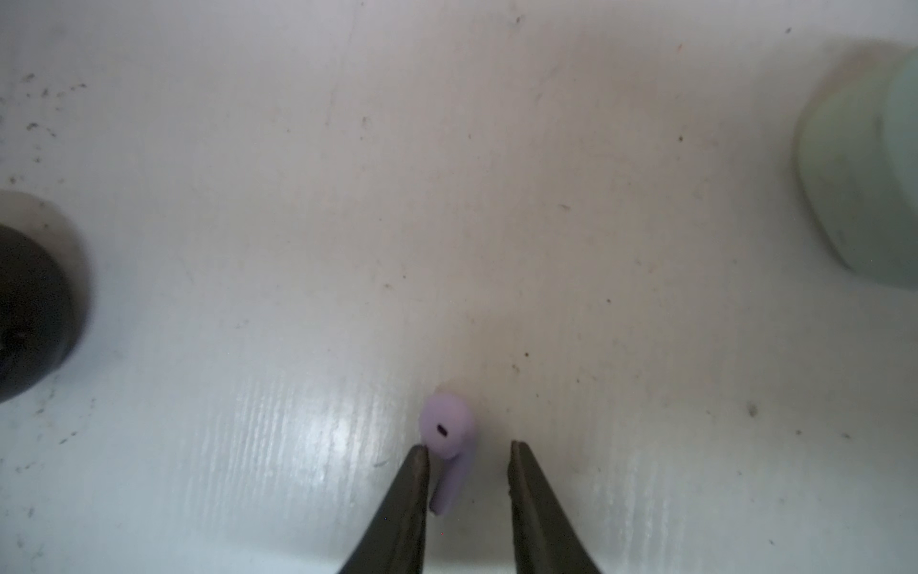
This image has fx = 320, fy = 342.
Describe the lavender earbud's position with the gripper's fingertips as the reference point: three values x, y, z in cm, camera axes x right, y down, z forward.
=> -0.6, -1.0, 0.3
